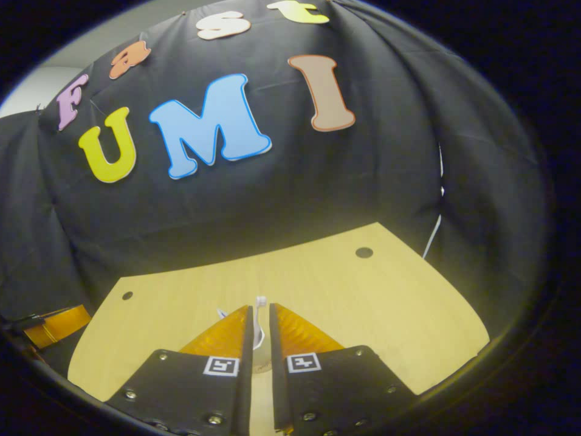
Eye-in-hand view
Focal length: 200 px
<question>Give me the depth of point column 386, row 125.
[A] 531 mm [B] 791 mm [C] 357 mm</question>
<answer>A</answer>
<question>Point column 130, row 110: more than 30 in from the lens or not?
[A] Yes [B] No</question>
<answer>B</answer>
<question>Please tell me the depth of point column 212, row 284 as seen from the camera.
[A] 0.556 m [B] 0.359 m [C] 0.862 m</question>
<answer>A</answer>
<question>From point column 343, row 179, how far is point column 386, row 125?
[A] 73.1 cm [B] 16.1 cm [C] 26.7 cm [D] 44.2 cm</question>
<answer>C</answer>
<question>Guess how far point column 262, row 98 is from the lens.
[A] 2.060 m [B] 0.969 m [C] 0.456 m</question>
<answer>C</answer>
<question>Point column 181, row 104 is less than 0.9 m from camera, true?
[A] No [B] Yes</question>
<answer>B</answer>
